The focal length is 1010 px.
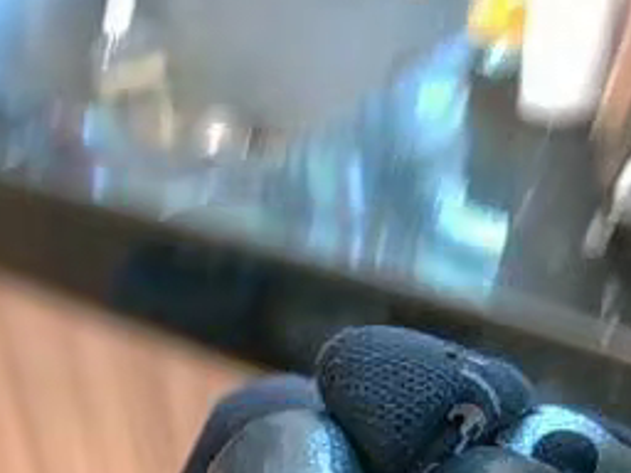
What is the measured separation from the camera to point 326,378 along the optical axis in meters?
0.096

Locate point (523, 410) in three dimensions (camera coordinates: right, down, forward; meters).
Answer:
(0.022, 0.018, 0.105)

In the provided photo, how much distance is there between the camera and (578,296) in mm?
437

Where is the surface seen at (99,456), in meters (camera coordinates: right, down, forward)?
(-0.168, 0.171, 0.762)

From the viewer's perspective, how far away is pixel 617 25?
0.552 m

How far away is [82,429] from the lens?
2.493ft

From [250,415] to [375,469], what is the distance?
1.5cm

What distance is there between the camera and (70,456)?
30.74 inches

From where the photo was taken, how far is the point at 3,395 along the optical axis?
792 mm

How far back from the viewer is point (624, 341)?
40.9 centimetres

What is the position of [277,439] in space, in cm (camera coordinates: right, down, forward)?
(-0.3, 1.8, 8.7)

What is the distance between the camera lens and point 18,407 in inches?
31.05

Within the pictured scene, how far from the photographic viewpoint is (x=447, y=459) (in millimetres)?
88
